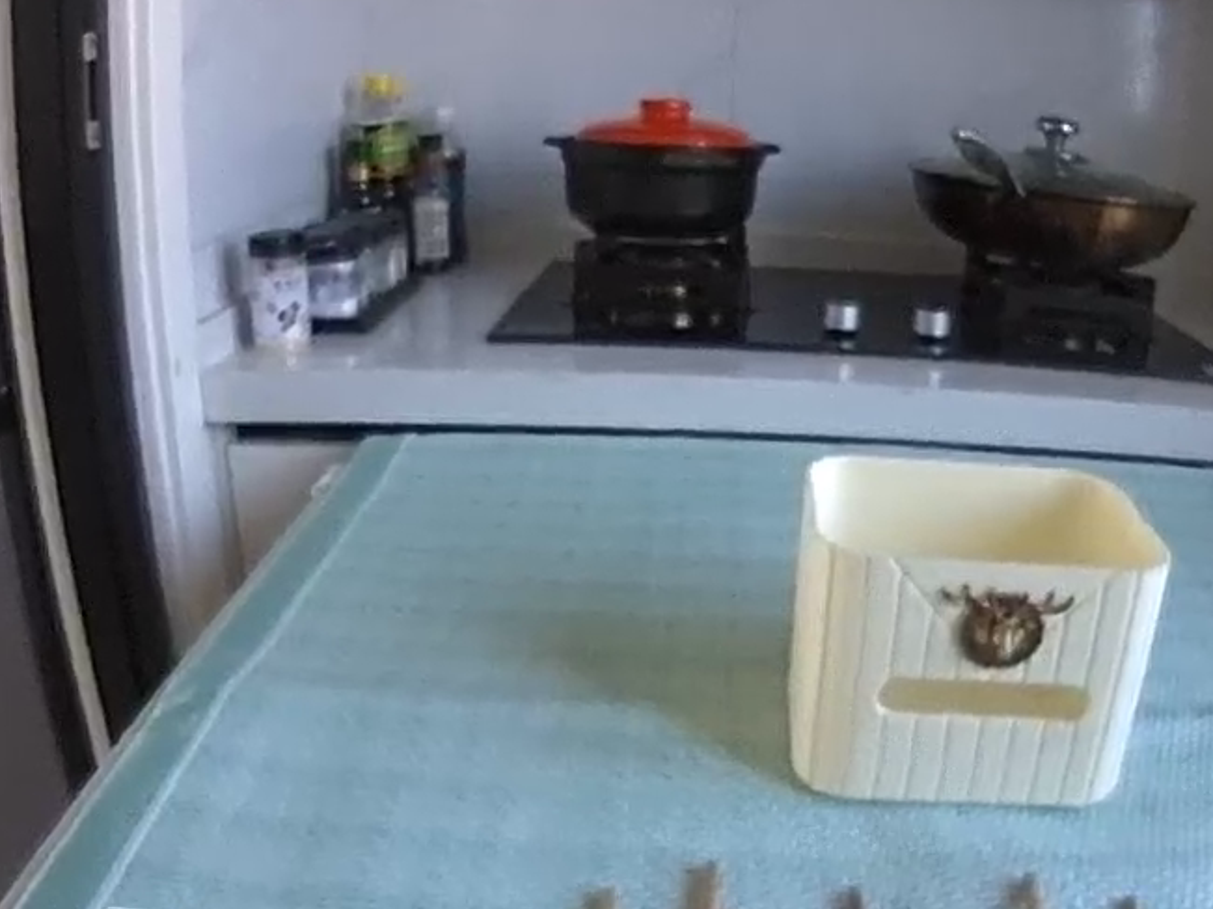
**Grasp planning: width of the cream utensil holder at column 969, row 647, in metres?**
Something like 0.160 m.

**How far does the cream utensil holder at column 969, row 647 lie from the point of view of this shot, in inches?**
18.9 in or so.

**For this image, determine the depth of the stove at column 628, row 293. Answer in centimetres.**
Its depth is about 115.2 cm.

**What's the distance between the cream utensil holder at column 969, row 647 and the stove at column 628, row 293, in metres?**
It comes to 0.768 m.

